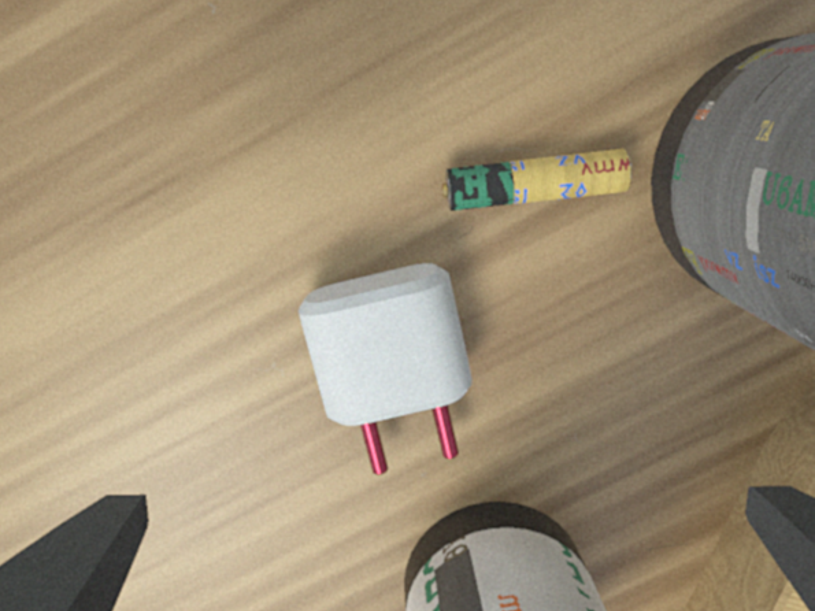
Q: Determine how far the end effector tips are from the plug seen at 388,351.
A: 64 millimeters
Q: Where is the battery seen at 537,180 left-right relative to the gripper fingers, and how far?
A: Right by 27 millimeters
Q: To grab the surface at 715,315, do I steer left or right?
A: Right
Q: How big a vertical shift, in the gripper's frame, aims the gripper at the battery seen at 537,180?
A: Up by 43 millimeters
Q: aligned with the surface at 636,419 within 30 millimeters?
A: No
